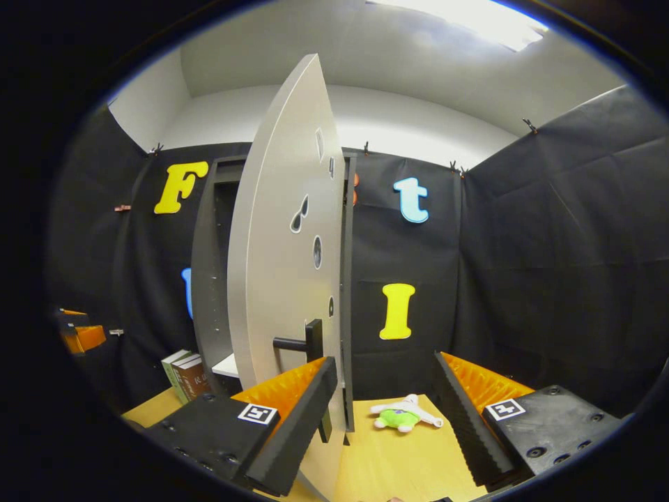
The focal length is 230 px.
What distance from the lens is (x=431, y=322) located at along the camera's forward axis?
3.218 ft

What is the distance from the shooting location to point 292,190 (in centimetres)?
20.7

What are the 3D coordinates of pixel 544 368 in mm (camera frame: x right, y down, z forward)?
(686, 467, 397)

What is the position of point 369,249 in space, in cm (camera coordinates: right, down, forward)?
(15.7, -0.5, 99.4)

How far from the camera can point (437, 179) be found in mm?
1087

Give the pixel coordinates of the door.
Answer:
(285, 279)

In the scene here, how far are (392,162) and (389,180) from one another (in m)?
0.131

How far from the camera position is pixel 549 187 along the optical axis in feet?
1.547

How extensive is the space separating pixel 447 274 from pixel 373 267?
397 millimetres

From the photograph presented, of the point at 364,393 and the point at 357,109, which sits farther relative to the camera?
the point at 357,109

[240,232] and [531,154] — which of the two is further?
[531,154]

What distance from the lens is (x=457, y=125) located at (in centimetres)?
131.8

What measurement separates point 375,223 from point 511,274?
2.142 feet

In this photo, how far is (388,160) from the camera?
3.514 feet

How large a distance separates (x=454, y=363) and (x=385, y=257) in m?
0.909

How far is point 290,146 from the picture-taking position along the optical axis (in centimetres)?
18.7

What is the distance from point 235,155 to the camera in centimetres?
84.5

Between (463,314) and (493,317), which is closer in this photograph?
(493,317)
